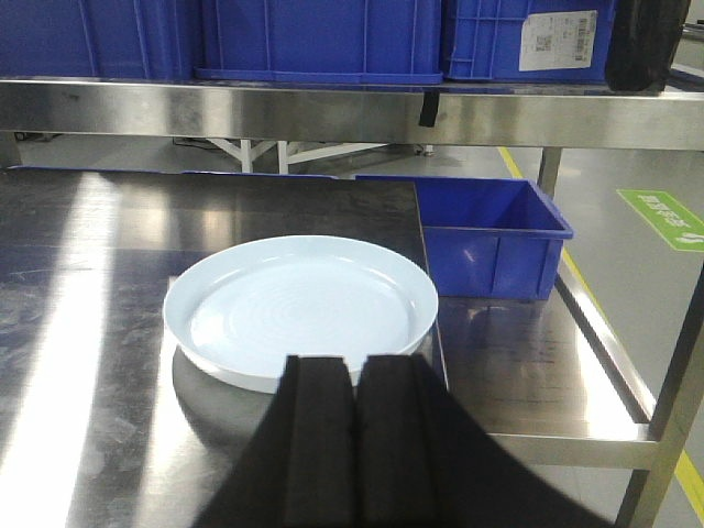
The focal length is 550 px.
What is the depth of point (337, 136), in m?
0.626
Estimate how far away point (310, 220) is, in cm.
53.9
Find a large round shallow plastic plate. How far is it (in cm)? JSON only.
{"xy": [270, 299], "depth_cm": 39.8}
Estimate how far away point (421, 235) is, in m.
0.509
